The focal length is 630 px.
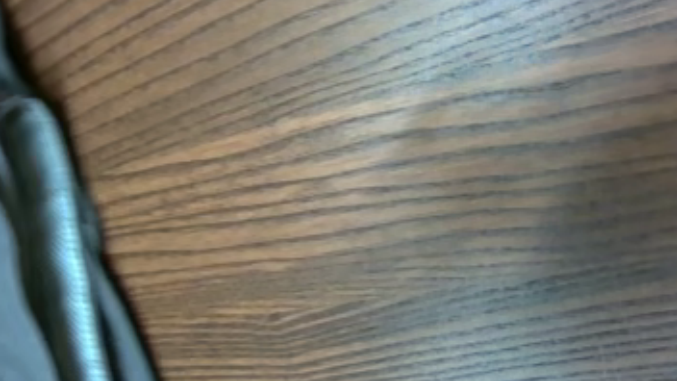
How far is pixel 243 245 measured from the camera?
24.9 centimetres

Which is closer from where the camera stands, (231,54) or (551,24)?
(551,24)

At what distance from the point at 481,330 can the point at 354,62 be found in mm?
105

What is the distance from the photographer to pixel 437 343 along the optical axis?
9.12 inches

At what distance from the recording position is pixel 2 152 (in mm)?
250

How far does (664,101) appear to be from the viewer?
0.622 ft

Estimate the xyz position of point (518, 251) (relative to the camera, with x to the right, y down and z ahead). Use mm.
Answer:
(60, 21, 214)

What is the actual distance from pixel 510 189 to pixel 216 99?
0.11 meters

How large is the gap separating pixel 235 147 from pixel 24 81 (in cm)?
10.5

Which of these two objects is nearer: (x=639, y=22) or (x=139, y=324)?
(x=639, y=22)

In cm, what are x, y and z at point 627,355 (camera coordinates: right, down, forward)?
(9.6, 5.5, 21.1)

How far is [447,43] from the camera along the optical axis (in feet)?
0.67

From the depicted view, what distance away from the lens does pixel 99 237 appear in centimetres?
27.3

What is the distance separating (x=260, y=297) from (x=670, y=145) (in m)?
0.16

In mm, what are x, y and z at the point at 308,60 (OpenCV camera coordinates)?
(-11, -46, 222)

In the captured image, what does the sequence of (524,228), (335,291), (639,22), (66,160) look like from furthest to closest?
(66,160) → (335,291) → (524,228) → (639,22)

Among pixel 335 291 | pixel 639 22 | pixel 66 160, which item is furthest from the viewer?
pixel 66 160

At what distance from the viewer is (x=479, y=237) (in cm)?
21.8

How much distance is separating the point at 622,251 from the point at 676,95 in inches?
1.99

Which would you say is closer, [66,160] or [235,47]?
[235,47]

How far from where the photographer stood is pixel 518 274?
0.22 m

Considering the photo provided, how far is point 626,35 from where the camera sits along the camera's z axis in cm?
18.9

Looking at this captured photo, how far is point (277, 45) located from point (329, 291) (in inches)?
3.73
